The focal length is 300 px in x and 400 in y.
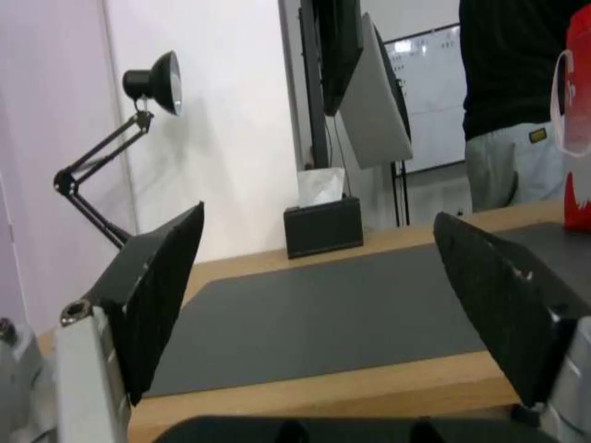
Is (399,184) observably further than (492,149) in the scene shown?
Yes

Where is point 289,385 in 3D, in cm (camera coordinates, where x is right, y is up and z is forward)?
(-0.5, -12.6, 31.5)

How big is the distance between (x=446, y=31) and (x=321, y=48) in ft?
7.429

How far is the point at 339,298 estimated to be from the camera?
48.1 cm

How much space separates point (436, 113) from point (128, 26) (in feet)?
8.752

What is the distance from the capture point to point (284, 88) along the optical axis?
35.96 inches

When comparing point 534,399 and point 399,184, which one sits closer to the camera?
point 534,399

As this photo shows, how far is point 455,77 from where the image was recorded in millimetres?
2754

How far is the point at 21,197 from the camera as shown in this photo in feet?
3.201

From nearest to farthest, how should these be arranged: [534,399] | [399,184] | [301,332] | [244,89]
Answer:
[534,399] < [301,332] < [244,89] < [399,184]

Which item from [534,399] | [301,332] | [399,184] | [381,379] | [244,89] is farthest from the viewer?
[399,184]

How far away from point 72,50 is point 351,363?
110.4 cm

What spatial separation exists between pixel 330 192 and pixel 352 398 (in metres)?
0.578

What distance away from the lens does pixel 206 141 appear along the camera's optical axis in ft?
3.104

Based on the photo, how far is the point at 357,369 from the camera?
1.026ft

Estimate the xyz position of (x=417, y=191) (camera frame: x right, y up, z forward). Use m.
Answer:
(1.262, 0.255, 3.065)

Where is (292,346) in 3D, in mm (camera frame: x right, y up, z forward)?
(-2, -115, 376)

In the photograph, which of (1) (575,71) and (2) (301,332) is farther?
(1) (575,71)

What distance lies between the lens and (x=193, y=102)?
94.1 centimetres

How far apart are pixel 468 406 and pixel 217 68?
908 millimetres

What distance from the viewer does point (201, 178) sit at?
3.136ft

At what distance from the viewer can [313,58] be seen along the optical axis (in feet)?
3.339

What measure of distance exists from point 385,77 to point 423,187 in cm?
155.1
